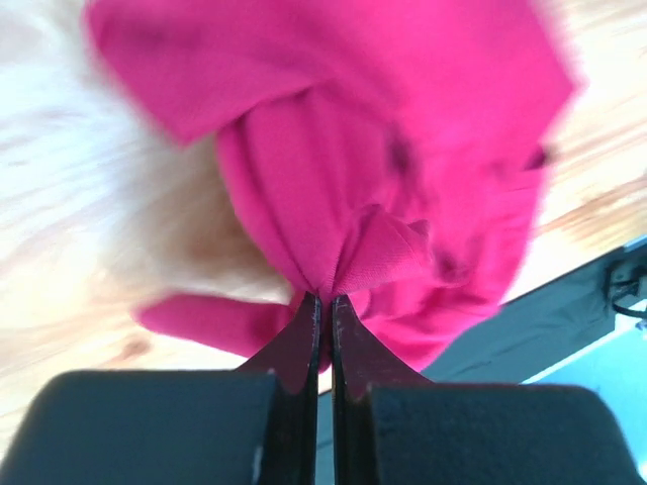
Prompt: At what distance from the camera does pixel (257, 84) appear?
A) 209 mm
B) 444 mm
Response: A

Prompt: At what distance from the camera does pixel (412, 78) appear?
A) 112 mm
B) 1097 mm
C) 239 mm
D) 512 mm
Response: C

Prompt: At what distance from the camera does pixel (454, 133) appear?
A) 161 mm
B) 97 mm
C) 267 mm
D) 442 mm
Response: C

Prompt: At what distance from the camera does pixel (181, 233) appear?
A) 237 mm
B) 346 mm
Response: A

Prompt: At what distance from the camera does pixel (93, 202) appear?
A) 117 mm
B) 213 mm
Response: B

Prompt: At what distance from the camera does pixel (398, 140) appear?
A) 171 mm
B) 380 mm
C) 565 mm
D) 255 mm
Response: D

